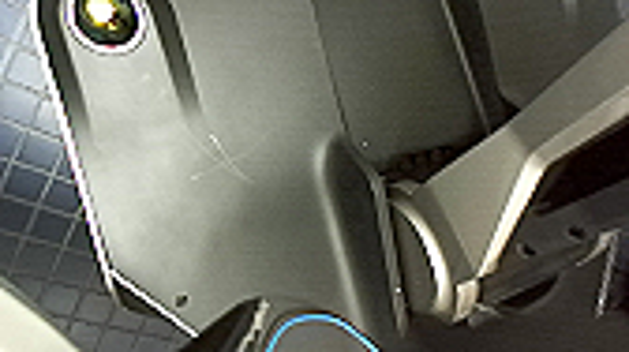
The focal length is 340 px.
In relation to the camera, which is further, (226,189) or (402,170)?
(402,170)

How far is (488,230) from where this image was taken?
0.219 m

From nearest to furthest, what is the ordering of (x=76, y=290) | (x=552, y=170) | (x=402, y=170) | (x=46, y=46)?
(x=552, y=170), (x=46, y=46), (x=402, y=170), (x=76, y=290)

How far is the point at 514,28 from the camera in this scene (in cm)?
38.6

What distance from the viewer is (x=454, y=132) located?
394 millimetres

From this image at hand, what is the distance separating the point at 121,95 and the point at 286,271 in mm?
197

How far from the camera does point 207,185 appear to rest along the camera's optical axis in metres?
0.281

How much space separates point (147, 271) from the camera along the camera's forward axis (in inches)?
10.49

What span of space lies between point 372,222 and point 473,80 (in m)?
0.242

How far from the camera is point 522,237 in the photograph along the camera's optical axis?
218 millimetres

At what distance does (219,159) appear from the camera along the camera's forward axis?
0.935ft

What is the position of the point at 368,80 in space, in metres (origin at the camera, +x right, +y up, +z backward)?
(0.066, 0.116, -0.372)

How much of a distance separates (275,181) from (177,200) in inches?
3.24

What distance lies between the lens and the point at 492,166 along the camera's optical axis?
21.2 centimetres

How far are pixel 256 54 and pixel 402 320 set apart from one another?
0.888 ft

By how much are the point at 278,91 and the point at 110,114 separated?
0.138 meters

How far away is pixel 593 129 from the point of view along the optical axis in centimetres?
17.7

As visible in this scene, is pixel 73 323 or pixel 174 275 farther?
pixel 73 323

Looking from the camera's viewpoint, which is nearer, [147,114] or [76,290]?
[147,114]

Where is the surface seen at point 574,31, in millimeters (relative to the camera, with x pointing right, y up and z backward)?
(326, 189, -409)

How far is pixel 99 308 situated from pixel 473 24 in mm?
664

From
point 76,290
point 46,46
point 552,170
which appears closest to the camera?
point 552,170

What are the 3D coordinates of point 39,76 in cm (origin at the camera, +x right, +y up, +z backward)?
(-38.4, 15.4, -47.3)
